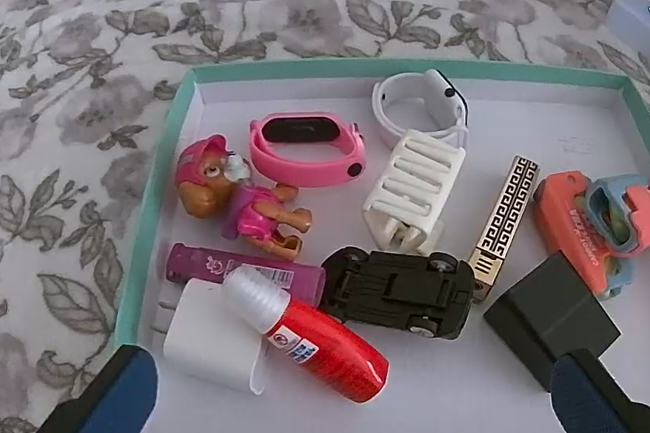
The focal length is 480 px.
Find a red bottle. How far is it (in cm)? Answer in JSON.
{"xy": [312, 341], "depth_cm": 17.8}
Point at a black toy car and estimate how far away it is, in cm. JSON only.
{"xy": [416, 295], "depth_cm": 19.0}
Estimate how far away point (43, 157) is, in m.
0.28
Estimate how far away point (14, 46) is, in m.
0.36
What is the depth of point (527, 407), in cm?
19.6
